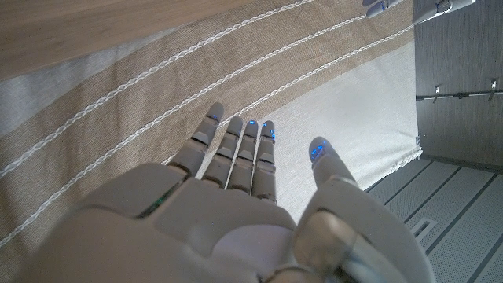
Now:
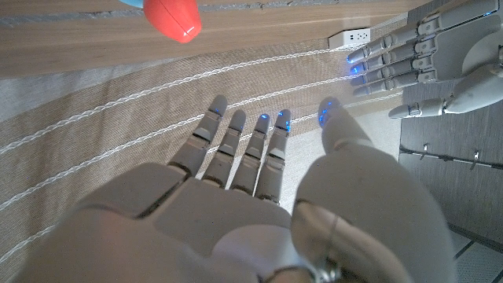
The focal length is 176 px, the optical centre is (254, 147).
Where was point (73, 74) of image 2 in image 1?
[79, 62]
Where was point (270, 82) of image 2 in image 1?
[276, 37]
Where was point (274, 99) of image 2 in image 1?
[283, 55]
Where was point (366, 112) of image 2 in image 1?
[377, 54]
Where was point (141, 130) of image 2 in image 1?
[157, 110]
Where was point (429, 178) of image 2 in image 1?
[444, 120]
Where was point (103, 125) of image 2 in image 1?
[119, 111]
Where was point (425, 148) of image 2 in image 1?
[437, 90]
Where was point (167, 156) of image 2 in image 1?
[186, 132]
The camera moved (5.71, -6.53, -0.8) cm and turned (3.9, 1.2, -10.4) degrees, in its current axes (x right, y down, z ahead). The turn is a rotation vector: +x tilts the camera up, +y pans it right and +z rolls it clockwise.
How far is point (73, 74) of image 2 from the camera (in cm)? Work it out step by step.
Match in image 1: (79, 62)
Lens distortion: small, but non-square pixels can throw off triangulation
Depth by eye: about 42.8 cm
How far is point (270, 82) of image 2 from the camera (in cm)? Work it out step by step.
Match in image 1: (276, 37)
Lens distortion: small, but non-square pixels can throw off triangulation
Depth by eye: about 59.2 cm
